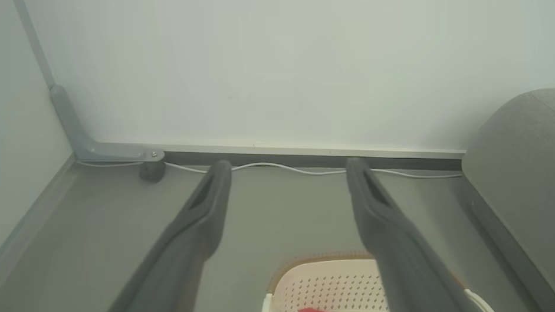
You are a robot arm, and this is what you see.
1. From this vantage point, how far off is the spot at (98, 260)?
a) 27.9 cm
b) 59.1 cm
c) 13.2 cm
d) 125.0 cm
b
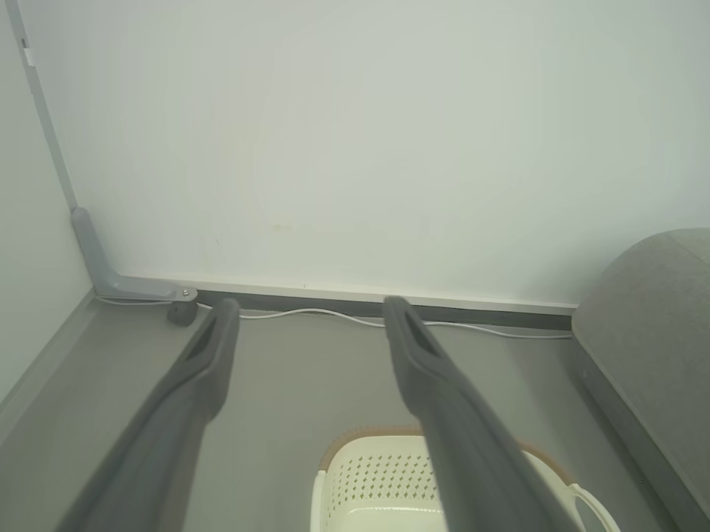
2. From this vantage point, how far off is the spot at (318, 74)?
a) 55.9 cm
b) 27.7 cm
a
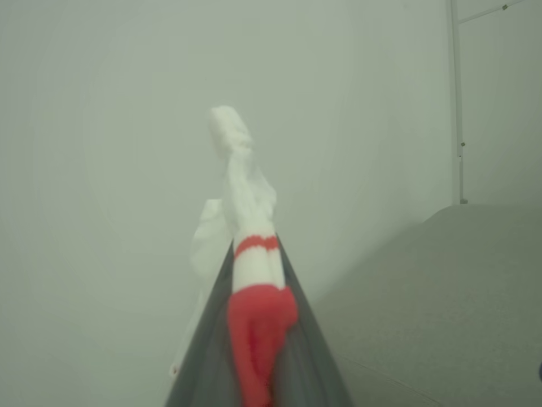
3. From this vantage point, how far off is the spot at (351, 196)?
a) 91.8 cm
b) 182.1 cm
a
